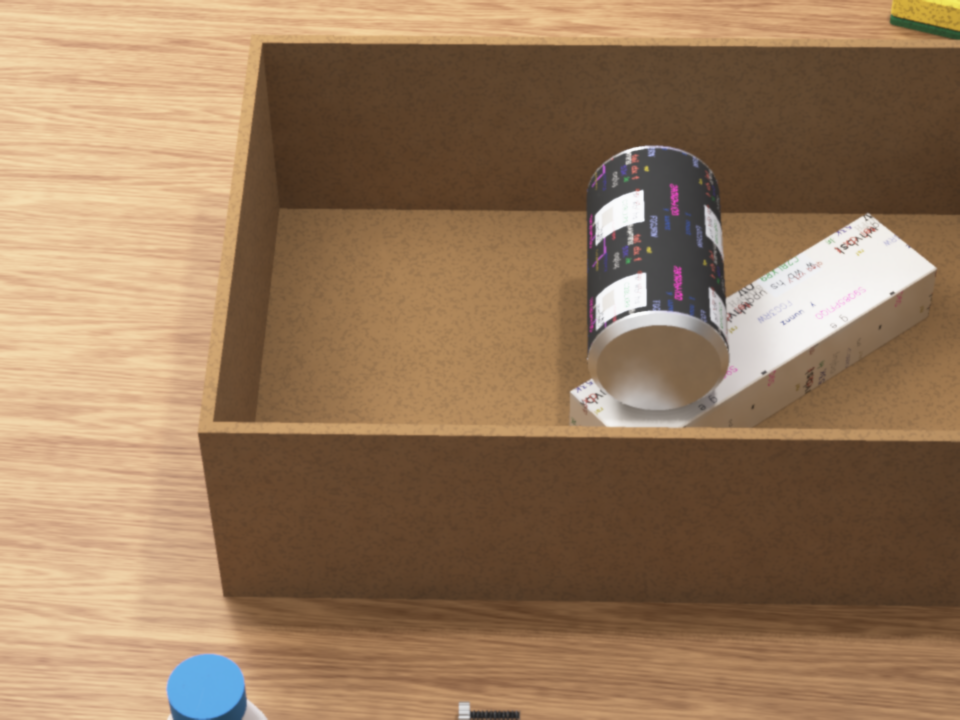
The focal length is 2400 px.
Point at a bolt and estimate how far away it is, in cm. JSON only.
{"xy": [484, 715], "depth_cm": 107.0}
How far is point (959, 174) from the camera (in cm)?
125.8
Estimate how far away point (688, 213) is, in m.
1.147
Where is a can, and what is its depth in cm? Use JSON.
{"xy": [655, 279], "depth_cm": 111.2}
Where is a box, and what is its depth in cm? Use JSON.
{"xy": [795, 330], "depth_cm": 117.7}
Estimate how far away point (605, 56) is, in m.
1.204
